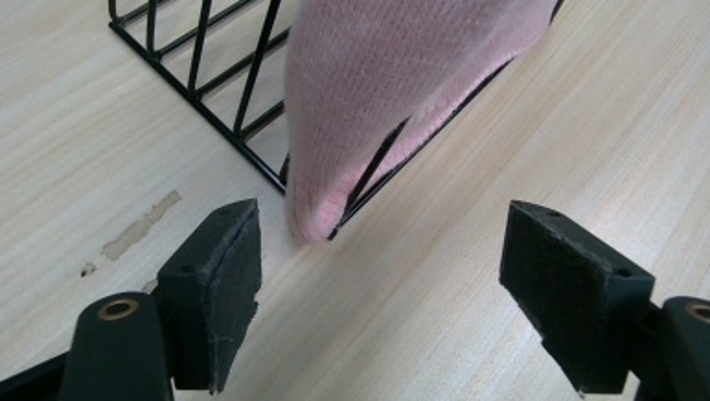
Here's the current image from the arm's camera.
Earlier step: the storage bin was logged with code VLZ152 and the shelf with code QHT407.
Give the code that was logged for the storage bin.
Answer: The storage bin was logged with code VLZ152.
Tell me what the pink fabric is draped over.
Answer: The pink fabric is draped over the black wire frame.
Could you check which is nearer to the camera, the point at <124, 225> or the cloth at pixel <400, 83>?
Answer: The cloth at pixel <400, 83>
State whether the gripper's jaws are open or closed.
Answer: Open
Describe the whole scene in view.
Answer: A pink knitted fabric item hangs over the edge of a black wire frame on a pale wood-grain surface. Two dark gripper fingers reach in from the lower left and lower right. The surface has a few worn or stained marks on the left.
